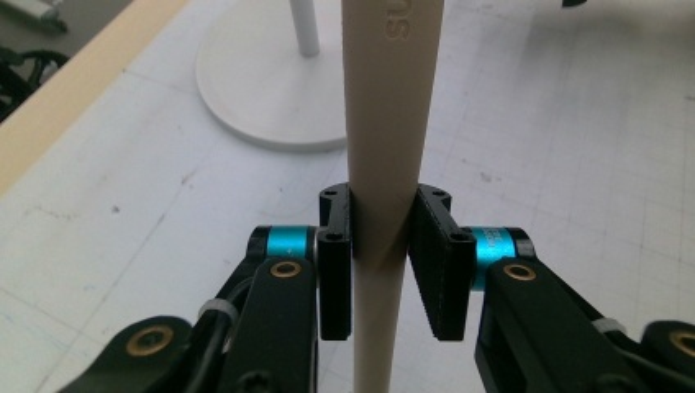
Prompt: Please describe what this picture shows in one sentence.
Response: A black robotic gripper with bright blue accents holds a long, pale, tapered object above a marked white work surface, with a round white base standing behind it.

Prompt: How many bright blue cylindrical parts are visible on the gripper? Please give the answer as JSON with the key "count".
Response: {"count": 2}

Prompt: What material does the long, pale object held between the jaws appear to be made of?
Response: It appears to be made of smooth plastic.

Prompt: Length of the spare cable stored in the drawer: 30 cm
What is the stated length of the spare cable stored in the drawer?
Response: The stated length of the spare cable is 30 cm.

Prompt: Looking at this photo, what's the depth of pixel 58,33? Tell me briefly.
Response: Pixel 58,33 is at a depth of 1273 mm.

